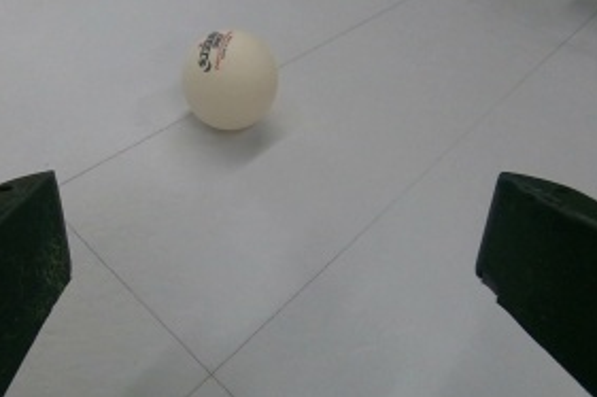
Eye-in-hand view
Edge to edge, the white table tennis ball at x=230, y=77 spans 37 millimeters.
